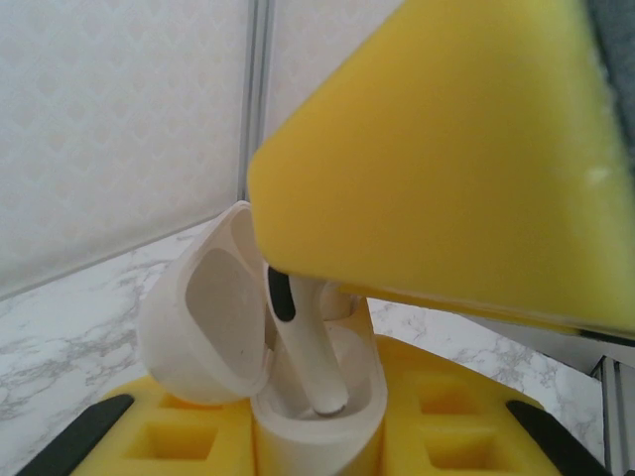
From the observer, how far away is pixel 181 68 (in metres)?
0.630

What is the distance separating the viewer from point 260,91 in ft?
2.536

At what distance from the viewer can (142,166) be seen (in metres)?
0.643

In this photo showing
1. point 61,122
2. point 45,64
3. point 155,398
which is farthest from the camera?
point 61,122

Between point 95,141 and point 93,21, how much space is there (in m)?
0.157

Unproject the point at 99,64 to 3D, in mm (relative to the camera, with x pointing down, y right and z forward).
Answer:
(-235, -294, 522)

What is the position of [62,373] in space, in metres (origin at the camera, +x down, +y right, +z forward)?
(0.151, -0.281, 0.423)

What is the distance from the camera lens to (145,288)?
0.572 m

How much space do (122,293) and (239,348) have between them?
1.859ft

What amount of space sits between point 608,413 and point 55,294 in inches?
29.75

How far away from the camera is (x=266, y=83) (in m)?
0.767

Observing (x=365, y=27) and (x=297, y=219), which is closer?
(x=297, y=219)

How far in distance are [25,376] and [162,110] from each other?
42.4 centimetres

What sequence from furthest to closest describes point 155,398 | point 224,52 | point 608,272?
point 224,52
point 155,398
point 608,272

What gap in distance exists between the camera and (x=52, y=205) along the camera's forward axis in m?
0.543

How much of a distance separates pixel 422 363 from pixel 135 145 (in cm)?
65.0

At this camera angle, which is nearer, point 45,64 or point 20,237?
point 45,64

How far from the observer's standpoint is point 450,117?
32 mm

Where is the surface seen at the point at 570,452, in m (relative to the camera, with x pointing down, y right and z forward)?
(0.028, 0.033, 0.049)

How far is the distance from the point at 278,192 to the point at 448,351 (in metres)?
0.567

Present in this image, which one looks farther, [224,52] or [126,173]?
[224,52]

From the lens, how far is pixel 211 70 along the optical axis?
68.4 cm

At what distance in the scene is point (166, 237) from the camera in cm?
70.3
